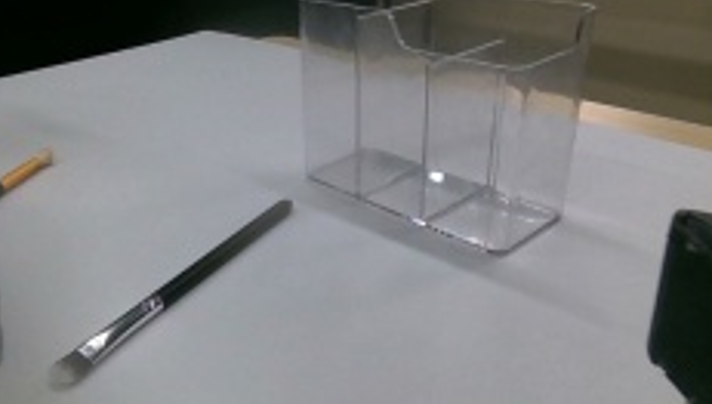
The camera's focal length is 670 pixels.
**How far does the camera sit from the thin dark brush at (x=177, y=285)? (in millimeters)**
270 millimeters

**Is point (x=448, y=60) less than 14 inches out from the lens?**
yes

